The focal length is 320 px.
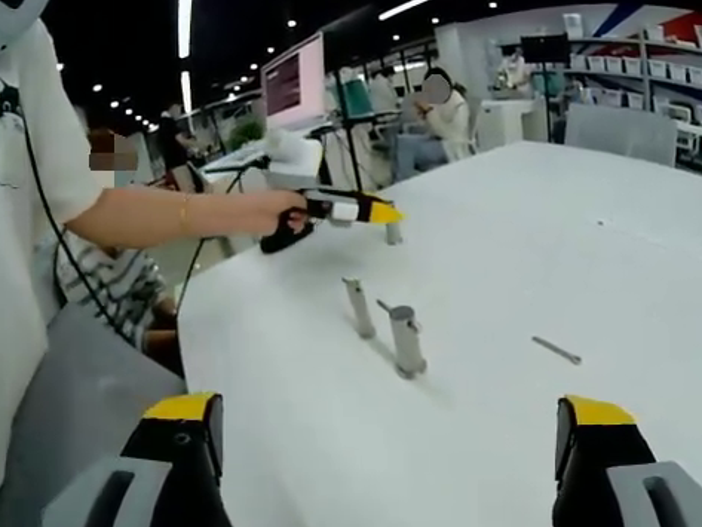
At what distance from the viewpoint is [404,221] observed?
0.538m

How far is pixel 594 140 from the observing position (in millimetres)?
765

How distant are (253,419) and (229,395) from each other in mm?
46

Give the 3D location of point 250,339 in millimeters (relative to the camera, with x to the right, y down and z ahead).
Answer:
(-120, 88, 349)

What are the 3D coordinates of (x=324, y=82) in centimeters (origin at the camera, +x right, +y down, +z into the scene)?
(-7.2, -43.3, 66.3)

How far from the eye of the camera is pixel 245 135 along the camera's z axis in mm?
3013

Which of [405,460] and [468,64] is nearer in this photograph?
[405,460]

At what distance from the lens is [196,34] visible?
3.205 metres

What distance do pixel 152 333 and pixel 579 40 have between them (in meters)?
6.033

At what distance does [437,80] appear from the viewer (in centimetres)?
192.7

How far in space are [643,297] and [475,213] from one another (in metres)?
0.321

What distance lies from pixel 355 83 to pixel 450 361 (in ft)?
6.348

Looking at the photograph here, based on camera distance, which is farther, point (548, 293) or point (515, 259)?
point (515, 259)

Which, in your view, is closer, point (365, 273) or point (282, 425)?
point (282, 425)

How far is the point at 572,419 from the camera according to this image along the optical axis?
0.241ft

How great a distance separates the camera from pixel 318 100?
2.263ft

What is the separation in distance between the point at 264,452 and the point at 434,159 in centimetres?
222.1

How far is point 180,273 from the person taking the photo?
2653 mm

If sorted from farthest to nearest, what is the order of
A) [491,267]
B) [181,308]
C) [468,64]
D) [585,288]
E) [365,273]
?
1. [468,64]
2. [181,308]
3. [365,273]
4. [491,267]
5. [585,288]

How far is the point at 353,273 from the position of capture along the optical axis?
425mm

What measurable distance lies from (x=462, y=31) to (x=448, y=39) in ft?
1.587

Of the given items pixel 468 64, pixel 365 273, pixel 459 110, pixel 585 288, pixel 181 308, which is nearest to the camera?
pixel 585 288

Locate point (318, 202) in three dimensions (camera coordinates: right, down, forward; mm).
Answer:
(-42, -77, 392)
